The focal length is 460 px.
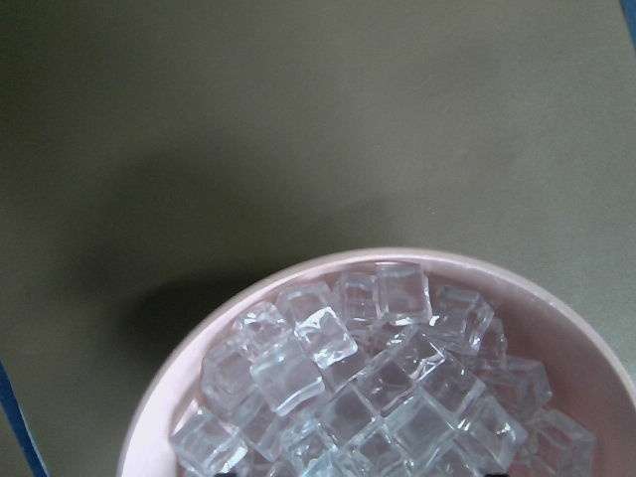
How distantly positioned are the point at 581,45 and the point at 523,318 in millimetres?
160

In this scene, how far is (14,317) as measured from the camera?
0.258 m

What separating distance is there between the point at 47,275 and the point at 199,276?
8.5cm

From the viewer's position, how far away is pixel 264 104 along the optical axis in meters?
0.251

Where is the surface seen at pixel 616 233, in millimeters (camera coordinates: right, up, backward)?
(169, 2, -261)

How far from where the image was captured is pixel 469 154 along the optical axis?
0.838 feet

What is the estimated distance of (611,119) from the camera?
10.04 inches

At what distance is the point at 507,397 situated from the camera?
0.695 ft

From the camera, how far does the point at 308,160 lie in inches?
10.01

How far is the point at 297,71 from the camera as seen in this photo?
0.250m

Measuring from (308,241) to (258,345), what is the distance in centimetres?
7.4

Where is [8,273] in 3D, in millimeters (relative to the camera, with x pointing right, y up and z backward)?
(-174, -21, -256)

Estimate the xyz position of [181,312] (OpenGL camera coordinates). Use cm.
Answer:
(-7.8, -4.3, -25.9)

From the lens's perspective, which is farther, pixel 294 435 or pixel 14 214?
pixel 14 214

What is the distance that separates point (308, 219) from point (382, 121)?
67mm

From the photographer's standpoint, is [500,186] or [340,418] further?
[500,186]

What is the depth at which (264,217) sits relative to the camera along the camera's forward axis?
256mm

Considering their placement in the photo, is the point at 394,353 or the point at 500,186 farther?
the point at 500,186

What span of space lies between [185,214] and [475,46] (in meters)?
0.184

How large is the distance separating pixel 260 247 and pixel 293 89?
0.291ft

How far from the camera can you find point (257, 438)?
21.0 cm
